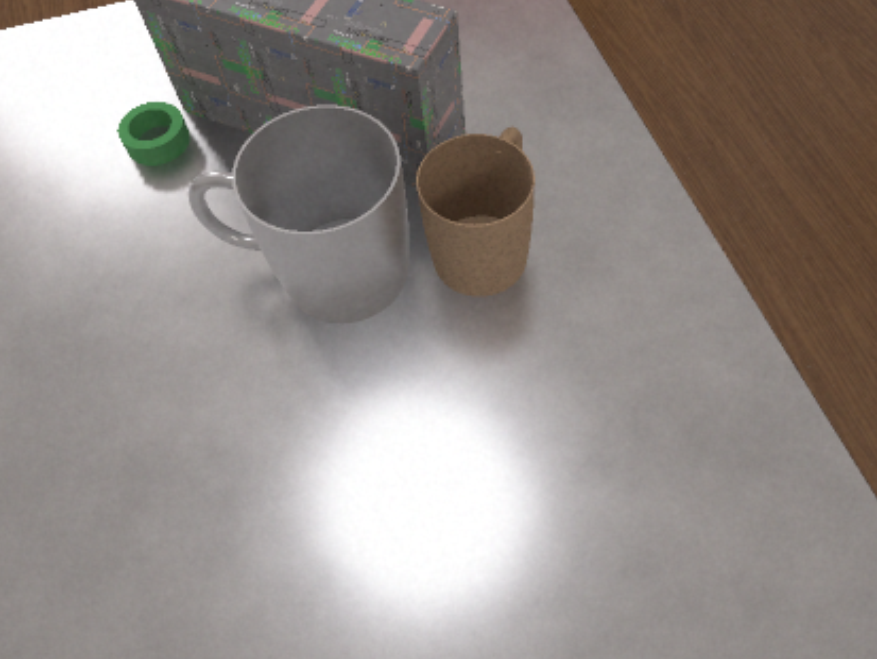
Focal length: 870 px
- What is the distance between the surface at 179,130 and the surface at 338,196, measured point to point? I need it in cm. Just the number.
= 14.7
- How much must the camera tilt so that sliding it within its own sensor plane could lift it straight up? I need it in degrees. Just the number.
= 61
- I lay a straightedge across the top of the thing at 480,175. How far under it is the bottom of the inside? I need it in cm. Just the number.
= 8.2
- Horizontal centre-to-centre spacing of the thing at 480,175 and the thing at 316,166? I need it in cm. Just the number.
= 9.3
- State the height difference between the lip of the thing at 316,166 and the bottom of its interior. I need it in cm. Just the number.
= 10.7
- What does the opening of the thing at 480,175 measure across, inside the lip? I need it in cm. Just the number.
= 7.1
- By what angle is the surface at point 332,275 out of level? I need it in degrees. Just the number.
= 88
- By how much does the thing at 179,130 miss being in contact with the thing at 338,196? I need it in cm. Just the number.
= 10.8
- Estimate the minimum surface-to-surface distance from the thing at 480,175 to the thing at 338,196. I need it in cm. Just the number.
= 0.7
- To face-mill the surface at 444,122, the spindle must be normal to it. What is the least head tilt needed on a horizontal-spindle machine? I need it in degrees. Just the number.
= 0
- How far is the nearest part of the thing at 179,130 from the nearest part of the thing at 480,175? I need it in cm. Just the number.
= 21.3
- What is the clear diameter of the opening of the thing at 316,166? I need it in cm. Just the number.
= 9.4
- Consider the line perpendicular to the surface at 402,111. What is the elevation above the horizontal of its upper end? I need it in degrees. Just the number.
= 0
